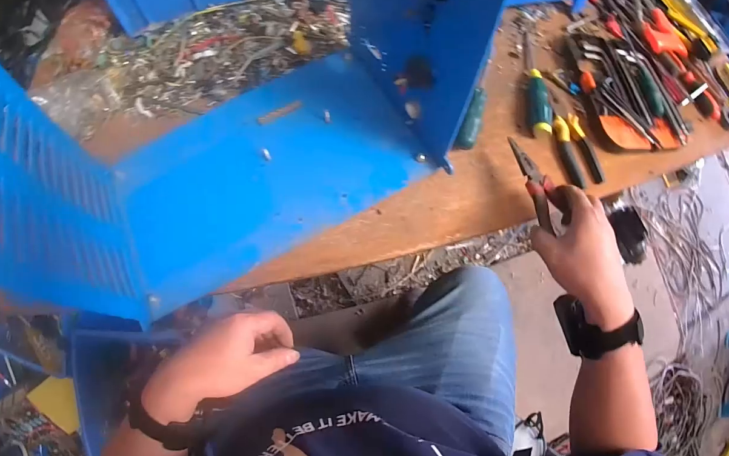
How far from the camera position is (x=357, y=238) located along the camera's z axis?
409 mm

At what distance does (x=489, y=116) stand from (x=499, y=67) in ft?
0.295

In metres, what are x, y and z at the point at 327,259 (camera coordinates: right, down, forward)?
(-0.041, 0.034, 0.405)

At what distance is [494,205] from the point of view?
0.419 meters

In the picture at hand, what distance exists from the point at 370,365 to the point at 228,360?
27.7 cm

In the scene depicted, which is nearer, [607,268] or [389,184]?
[607,268]

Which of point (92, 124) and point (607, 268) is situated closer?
point (607, 268)

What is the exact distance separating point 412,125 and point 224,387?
342 mm

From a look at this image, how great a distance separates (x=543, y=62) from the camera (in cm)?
46.8

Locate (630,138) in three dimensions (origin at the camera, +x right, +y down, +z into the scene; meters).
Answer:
(0.372, -0.113, 0.412)

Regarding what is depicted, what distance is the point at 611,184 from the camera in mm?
413

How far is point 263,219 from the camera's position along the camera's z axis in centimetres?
40.3

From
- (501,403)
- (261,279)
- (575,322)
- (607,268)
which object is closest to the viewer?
(607,268)

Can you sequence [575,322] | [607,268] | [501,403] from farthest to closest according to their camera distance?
[501,403] → [575,322] → [607,268]

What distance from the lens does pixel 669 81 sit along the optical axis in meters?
0.444

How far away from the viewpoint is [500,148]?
43.6cm

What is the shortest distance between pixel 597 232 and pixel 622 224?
95.7 cm

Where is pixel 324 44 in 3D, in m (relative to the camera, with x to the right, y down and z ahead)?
(-0.059, -0.257, 0.479)

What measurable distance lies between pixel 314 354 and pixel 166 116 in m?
0.420

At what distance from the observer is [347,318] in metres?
1.035

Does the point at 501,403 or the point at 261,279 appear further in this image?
the point at 501,403

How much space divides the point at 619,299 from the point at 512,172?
211 millimetres

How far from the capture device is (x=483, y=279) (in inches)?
24.15
